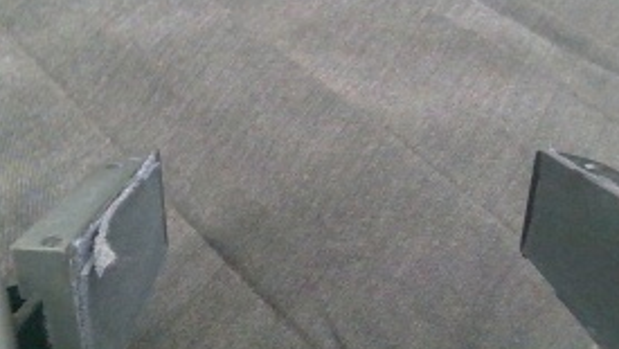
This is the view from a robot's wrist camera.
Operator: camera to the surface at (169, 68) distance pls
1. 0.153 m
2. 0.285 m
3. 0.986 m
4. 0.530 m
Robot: 1
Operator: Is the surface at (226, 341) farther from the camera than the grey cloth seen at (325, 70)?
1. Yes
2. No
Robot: 2
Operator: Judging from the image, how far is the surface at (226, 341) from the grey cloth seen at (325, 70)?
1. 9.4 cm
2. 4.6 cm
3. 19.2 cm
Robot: 1
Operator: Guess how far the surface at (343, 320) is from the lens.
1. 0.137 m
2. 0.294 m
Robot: 1
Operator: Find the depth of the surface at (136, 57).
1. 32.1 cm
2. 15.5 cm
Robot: 2
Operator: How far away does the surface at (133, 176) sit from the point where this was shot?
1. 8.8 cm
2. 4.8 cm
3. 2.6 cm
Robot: 1
